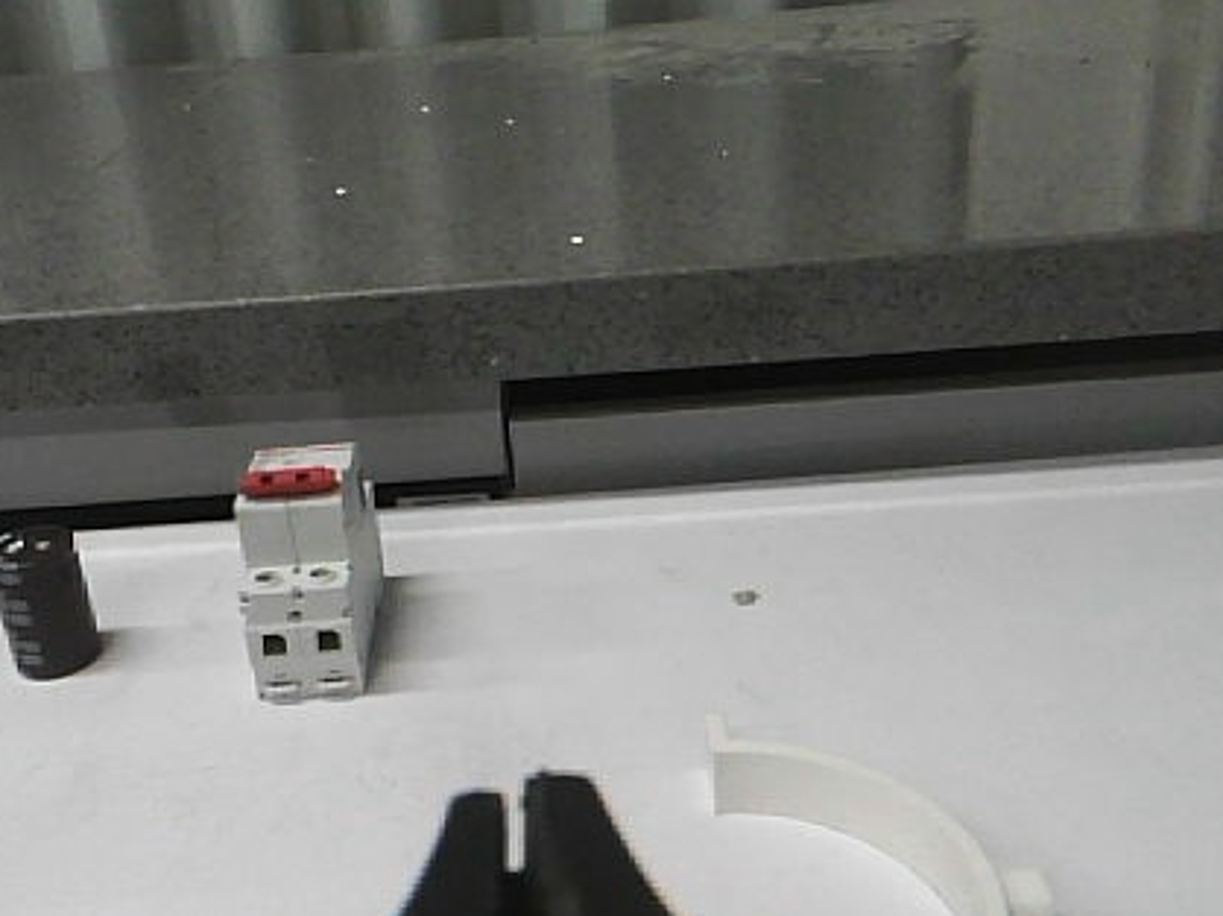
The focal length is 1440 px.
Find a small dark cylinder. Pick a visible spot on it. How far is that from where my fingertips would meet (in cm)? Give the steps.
Where the fingertips would meet: at (545, 897), depth ~ 11.7 cm
Small dark cylinder: at (33, 566), depth ~ 48.1 cm
Ahead = object depth - fingertip depth = 48.1 - 11.7 = 36.4 cm
Right of the fingertips ~ -16.1 cm
Down from the fingertips ~ -1.0 cm
Total distance = sqrt(ahead**2 + right**2 + down**2) = sqrt(36.4**2 + (-16.1)**2 + (-1.0)**2) = 39.8 cm
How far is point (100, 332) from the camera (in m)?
0.546
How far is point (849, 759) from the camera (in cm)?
42.3
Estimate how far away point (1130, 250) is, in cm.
52.1
